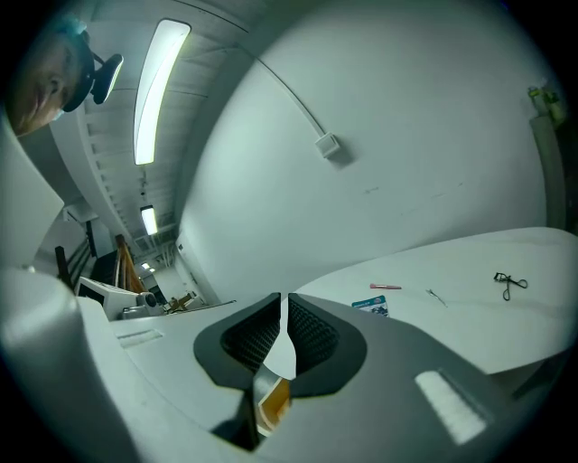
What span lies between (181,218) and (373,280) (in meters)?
2.971

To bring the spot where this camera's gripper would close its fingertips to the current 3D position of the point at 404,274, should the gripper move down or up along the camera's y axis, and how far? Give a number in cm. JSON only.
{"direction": "down", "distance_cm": 13.2}

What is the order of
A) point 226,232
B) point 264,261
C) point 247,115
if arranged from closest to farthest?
point 247,115 < point 264,261 < point 226,232

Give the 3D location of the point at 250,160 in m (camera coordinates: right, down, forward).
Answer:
(-0.246, -0.460, 0.861)

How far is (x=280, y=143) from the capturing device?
69.7cm

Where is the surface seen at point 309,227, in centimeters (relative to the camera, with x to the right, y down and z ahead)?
(13.0, -0.3, 77.9)

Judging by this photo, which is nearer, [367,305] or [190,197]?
[367,305]

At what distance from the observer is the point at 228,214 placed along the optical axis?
1.211 metres

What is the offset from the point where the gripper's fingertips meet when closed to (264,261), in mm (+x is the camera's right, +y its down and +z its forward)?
(-184, 235, 1024)

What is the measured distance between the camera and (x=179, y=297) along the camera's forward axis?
3782mm

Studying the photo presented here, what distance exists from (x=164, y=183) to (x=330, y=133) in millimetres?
2403

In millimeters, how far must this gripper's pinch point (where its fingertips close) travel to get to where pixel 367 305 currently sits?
484

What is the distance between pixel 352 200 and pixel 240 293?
5.718 ft

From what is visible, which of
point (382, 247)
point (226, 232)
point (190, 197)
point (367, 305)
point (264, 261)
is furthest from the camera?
point (190, 197)

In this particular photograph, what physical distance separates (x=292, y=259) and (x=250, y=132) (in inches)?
35.70

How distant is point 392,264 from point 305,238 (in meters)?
0.484

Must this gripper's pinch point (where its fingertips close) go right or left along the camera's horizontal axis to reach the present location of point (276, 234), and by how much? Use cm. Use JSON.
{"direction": "left", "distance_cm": 6.2}

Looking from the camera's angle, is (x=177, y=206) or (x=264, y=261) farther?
(x=177, y=206)

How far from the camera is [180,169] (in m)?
1.640

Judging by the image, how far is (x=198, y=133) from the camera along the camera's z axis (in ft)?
3.701

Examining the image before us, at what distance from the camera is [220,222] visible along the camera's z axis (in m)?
1.346

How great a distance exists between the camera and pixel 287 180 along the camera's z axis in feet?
2.478

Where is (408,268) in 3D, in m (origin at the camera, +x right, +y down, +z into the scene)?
(0.502, 0.166, 0.440)

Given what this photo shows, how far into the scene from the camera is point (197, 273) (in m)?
2.707

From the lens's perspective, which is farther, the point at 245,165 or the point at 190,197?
the point at 190,197

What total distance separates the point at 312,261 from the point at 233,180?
862 mm

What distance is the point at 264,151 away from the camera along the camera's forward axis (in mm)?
776
